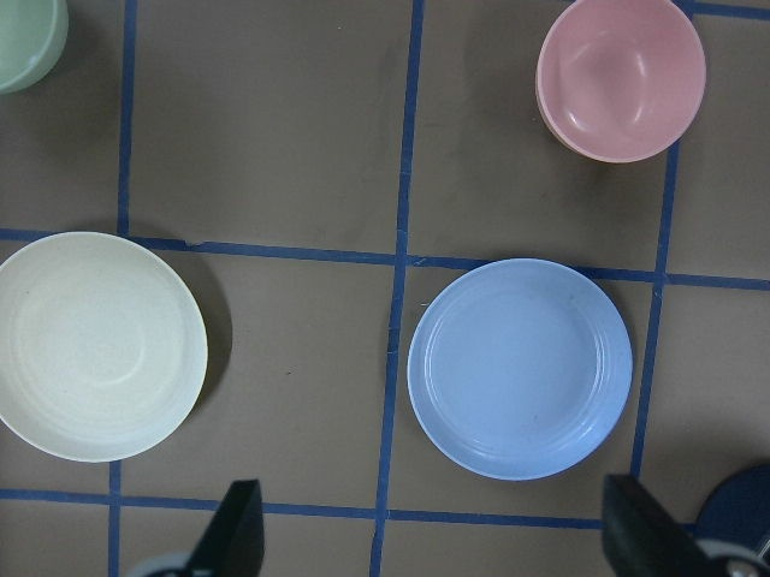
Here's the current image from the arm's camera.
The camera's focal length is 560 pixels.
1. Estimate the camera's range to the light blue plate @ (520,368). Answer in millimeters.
515
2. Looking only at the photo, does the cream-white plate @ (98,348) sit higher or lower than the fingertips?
higher
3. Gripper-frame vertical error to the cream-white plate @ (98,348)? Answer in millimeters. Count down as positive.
32
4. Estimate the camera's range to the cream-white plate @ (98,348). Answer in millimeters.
495
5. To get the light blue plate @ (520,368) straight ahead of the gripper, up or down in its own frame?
down
